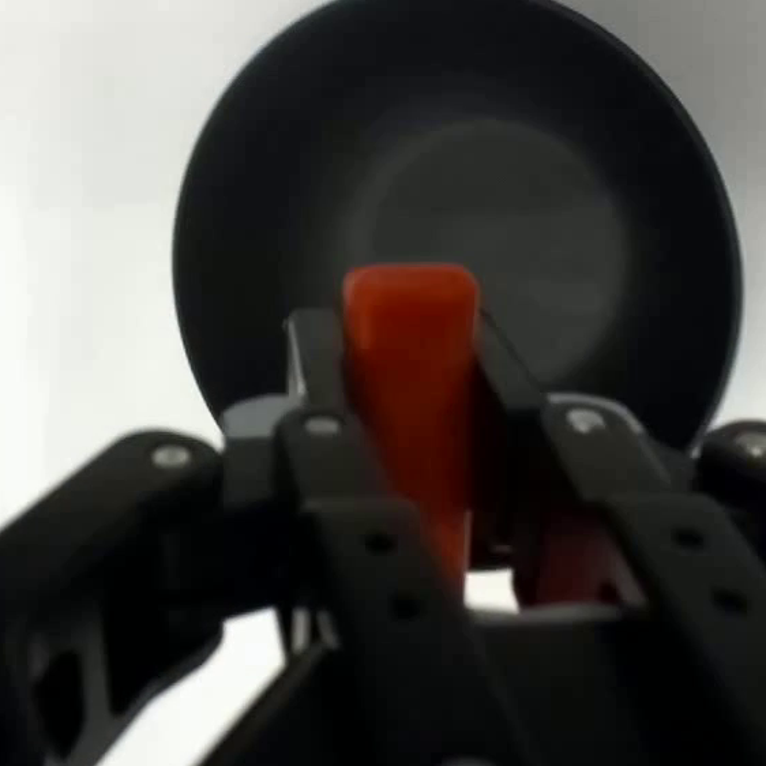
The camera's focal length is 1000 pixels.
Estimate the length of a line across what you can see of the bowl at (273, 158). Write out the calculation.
Physical span ≈ 18.8 cm
Opposite edges: (182, 187), (734, 224)
Apparent span = sqrt((734 - 182)^2 + (224 - 187)^2) = 553 px
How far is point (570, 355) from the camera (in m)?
0.36
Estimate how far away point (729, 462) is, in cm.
11.8
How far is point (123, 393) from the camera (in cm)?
52.0
